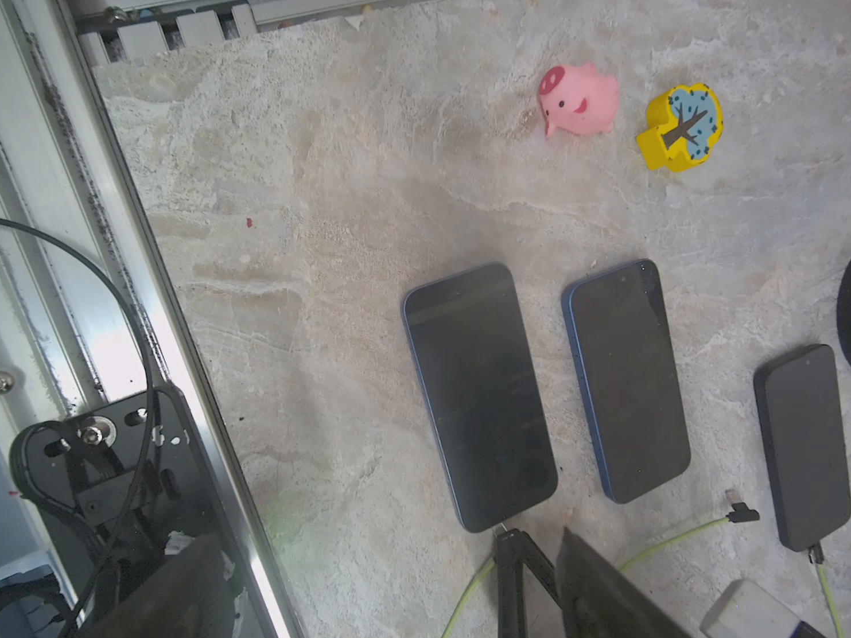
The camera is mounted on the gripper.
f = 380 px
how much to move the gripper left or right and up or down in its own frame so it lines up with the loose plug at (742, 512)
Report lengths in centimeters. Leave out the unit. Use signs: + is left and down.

[-25.1, 14.5]

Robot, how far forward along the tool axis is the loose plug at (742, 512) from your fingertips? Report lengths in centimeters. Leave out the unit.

12.6

